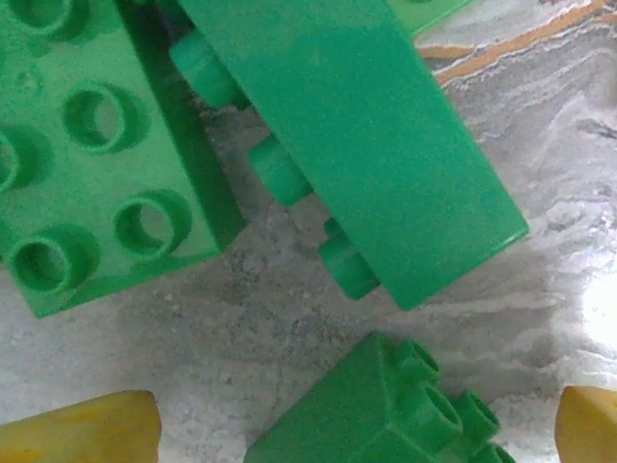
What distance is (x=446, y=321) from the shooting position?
95 mm

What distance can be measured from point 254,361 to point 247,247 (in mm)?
23

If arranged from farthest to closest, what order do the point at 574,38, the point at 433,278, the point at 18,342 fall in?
the point at 18,342 > the point at 574,38 > the point at 433,278

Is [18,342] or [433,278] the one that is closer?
[433,278]

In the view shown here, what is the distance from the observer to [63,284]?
0.241 feet

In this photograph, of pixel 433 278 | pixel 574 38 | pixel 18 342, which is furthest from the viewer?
pixel 18 342

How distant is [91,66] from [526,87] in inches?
2.75

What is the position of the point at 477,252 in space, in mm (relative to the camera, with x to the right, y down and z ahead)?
(21, 3, 60)

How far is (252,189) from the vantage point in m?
0.092

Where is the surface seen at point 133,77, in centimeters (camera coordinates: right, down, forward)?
(-2.4, -2.1, 7.0)

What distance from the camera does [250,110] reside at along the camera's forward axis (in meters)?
0.088

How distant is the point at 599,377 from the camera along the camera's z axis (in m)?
0.095

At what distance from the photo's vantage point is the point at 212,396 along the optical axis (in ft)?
0.335

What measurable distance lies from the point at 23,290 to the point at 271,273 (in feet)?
0.132

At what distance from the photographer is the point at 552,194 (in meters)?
0.088

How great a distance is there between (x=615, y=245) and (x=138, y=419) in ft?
0.305

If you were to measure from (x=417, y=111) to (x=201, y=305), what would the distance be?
0.060m

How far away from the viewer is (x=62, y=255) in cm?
7.3

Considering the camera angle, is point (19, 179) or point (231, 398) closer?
point (19, 179)

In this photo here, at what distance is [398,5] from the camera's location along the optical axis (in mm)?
66

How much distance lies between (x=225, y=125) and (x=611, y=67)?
6.9 centimetres

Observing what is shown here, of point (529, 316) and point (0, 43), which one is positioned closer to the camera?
point (0, 43)

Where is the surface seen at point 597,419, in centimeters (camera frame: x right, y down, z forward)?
(4.6, 3.0, 7.5)
